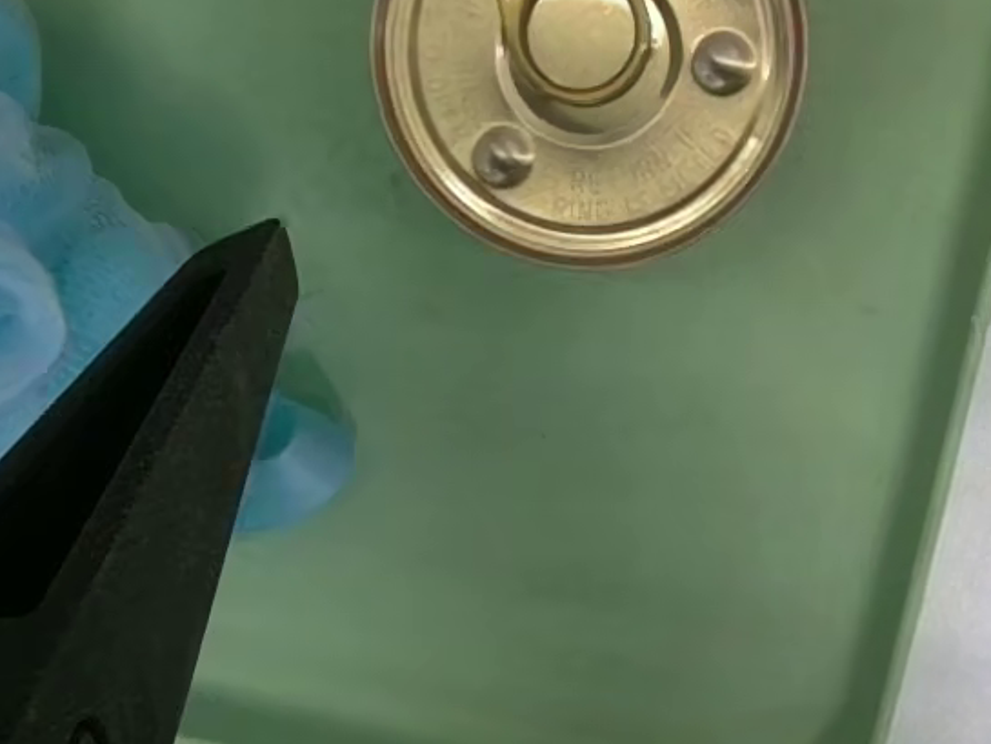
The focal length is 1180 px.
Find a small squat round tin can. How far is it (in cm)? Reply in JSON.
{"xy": [593, 20], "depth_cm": 17.8}
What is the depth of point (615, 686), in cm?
23.1
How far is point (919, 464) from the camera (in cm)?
22.0
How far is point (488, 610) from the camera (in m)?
0.231
